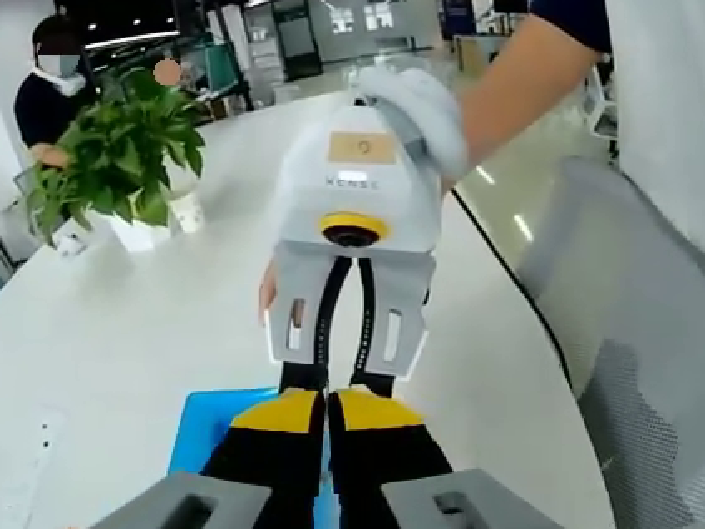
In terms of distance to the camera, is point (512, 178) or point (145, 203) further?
point (512, 178)

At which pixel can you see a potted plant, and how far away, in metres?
(120,157), 0.442 metres

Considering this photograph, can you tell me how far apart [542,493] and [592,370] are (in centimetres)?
13.8

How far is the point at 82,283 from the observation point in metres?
0.565

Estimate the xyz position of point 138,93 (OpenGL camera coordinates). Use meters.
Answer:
(-0.382, 0.302, -0.492)

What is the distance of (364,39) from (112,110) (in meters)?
5.640

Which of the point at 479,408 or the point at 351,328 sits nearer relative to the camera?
the point at 479,408

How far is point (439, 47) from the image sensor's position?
5.037 meters

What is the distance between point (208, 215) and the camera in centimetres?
70.6

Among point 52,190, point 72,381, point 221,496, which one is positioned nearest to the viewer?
point 221,496

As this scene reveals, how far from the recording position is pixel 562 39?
0.211m

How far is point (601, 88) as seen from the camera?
1.535 m

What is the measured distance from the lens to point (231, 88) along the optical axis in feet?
5.201

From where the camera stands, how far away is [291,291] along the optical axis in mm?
182

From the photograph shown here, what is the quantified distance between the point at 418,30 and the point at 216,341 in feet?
19.998

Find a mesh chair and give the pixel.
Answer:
[667,383]

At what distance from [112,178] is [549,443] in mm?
684

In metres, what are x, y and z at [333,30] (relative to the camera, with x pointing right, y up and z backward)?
(-0.246, 3.798, -4.819)

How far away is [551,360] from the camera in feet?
1.008
